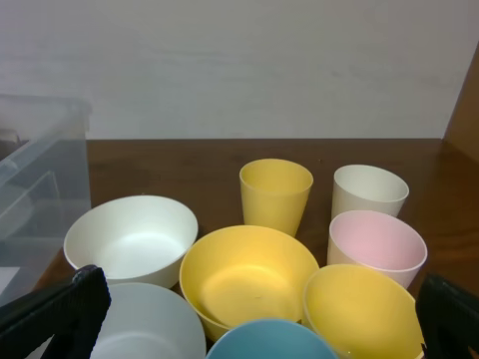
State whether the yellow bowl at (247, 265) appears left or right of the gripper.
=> left
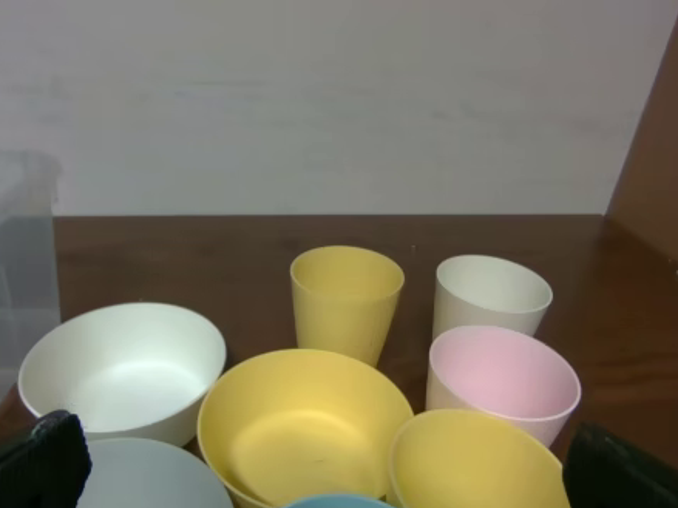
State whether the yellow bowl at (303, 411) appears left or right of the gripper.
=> left
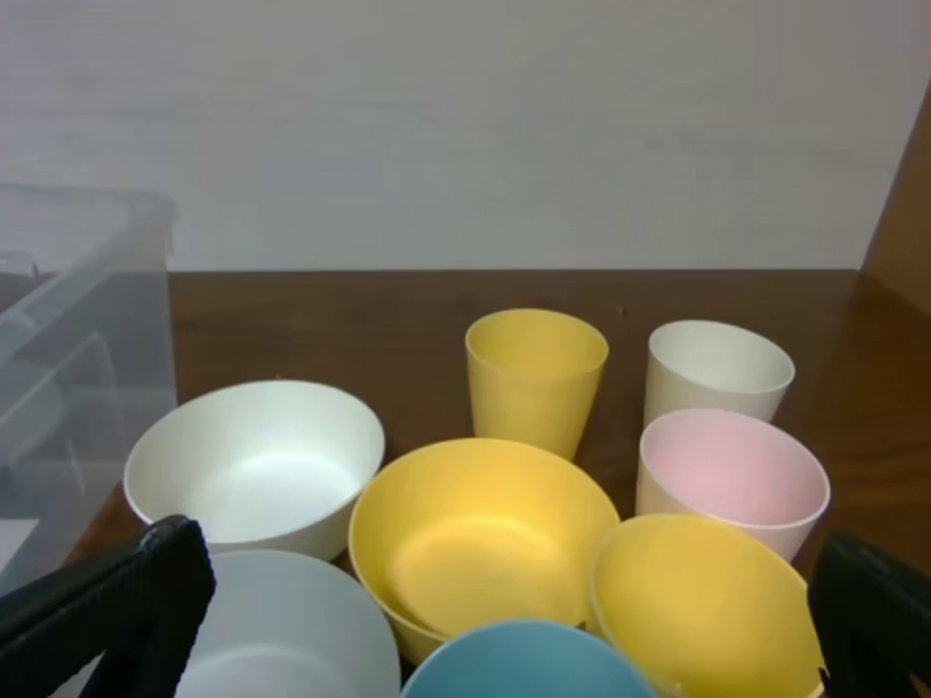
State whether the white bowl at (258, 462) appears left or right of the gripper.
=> left
